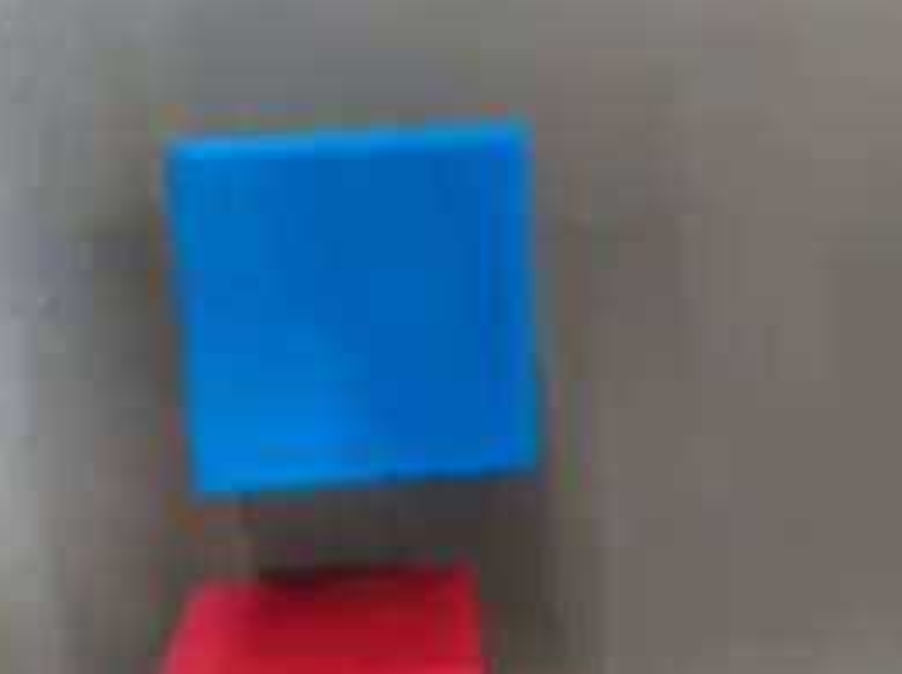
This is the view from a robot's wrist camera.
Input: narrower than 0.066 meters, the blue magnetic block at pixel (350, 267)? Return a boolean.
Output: True
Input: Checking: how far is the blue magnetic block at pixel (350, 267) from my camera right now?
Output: 127 millimeters
